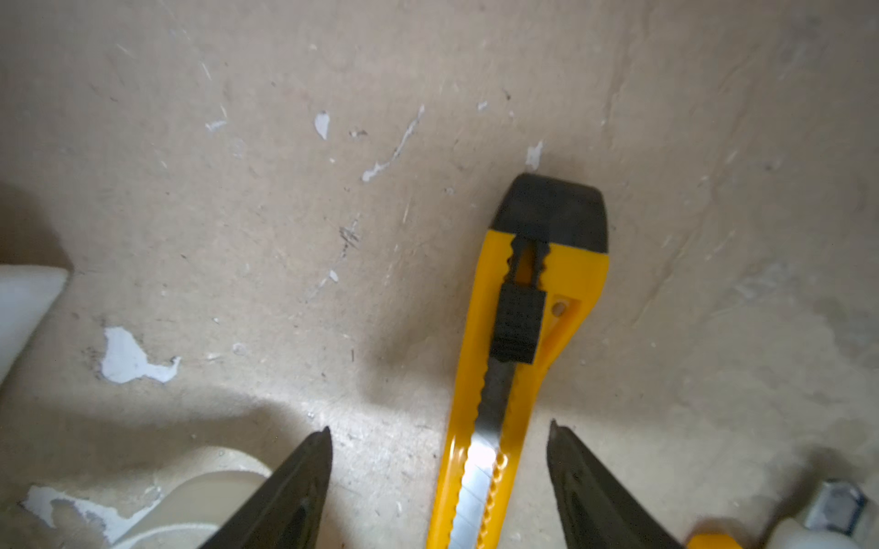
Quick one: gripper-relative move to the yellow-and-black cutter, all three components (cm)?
right: 3.1, up: 4.7 and forward: 2.3
